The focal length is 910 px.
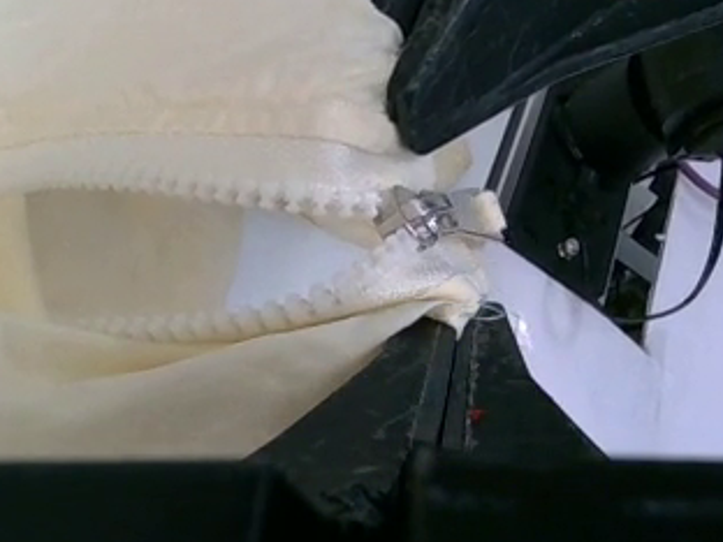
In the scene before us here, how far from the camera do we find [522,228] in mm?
482

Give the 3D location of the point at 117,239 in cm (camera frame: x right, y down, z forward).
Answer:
(-8.3, -1.1, 32.8)

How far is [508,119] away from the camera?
1.669 feet

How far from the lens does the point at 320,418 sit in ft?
0.313

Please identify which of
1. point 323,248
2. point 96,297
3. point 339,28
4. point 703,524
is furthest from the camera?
point 323,248

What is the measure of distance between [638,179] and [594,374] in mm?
138

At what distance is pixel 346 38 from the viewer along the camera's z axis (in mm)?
130

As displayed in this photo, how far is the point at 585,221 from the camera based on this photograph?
0.506 m

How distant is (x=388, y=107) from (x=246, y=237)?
26.4cm

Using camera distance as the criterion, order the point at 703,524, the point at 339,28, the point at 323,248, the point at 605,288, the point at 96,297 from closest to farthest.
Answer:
the point at 703,524 → the point at 339,28 → the point at 96,297 → the point at 323,248 → the point at 605,288

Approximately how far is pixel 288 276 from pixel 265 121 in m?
0.272

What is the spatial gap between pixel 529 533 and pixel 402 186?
0.101m

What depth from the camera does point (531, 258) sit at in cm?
47.9

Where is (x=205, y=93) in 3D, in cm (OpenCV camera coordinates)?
(-2.3, -2.6, 13.9)

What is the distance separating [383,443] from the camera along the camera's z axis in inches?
3.47

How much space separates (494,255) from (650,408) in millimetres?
130

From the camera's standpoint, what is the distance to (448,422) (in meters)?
0.094

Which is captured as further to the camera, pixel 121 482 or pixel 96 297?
pixel 96 297

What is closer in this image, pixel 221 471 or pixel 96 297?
pixel 221 471

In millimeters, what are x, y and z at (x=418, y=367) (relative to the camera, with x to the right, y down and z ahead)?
(7, 12, 112)

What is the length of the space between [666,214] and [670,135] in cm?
12.7

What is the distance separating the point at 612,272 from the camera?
1.691ft
